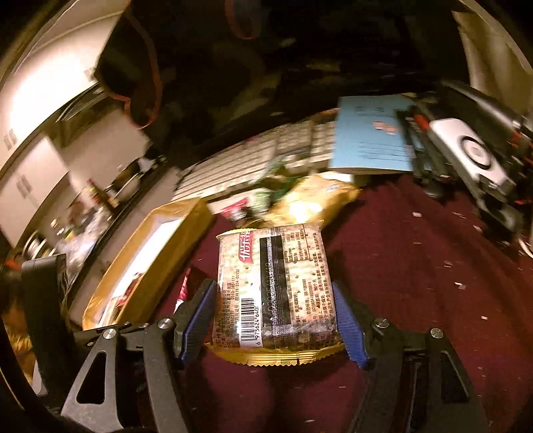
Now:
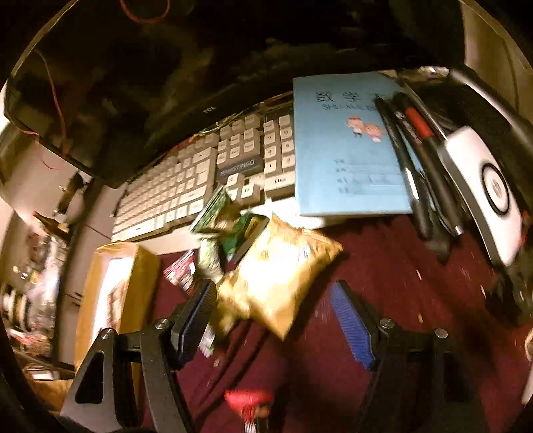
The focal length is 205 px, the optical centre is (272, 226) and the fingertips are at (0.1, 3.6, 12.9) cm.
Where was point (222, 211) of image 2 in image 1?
[277, 171]
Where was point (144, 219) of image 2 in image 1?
[207, 187]
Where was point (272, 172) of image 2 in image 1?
[317, 152]
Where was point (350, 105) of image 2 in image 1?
[376, 114]
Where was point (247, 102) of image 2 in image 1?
[303, 110]
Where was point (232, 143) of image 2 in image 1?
[290, 137]
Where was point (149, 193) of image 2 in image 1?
[215, 170]
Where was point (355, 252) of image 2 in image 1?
[370, 201]
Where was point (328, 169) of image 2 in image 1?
[354, 146]
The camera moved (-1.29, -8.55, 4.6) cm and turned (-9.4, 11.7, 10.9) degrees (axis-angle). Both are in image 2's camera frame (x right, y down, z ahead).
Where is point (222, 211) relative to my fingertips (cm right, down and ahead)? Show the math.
Same point in image 1: (277, 171)
Lens distortion: small
Without the rotation = (277, 171) rotated by (9.4, -11.7, -10.9) degrees = (219, 136)
Parallax in y = 136 - 211 = -75 px
Pixels from centre = 136 - 226 = -90 px
Depth = (focal length × move down - pixels from centre × move ahead) / parallax = (205 × (-8.55) - (-90) × 4.6) / (-75) = (-1752.75 - (-414)) / (-75) = -1338.75 / (-75) = 17.9 cm
Right of the camera = (x - centre x) × depth / focal length = (222 - 272) × 17.9 / 205 = -4.4 cm
Down from the camera = (y - centre y) × depth / focal length = (211 - 226) × 17.9 / 205 = -1.3 cm
From the fingertips = (right, down, depth) - fingertips = (-4.4, -1.3, 17.9) - (0.1, 3.6, 12.9) = (-4.5, -4.9, 5.0) cm
Between the fingers? no
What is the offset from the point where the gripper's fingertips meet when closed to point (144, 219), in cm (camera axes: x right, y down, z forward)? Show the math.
Same point in image 1: (207, 187)
Lens distortion: large, but it mostly cancels out here
Without the rotation = (207, 187) rotated by (9.4, -11.7, -10.9) degrees = (142, 165)
Parallax in y = 165 - 219 = -54 px
Pixels from centre = 165 - 226 = -61 px
Depth = (focal length × move down - pixels from centre × move ahead) / parallax = (205 × (-8.55) - (-61) × 4.6) / (-54) = (-1752.75 - (-280.6)) / (-54) = -1472.15 / (-54) = 27.3 cm
Right of the camera ≈ -19.9 cm
Down from the camera ≈ -1.1 cm
From the fingertips = (right, down, depth) - fingertips = (-19.9, -1.1, 27.3) - (0.1, 3.6, 12.9) = (-20.0, -4.7, 14.4) cm
Between the fingers? no
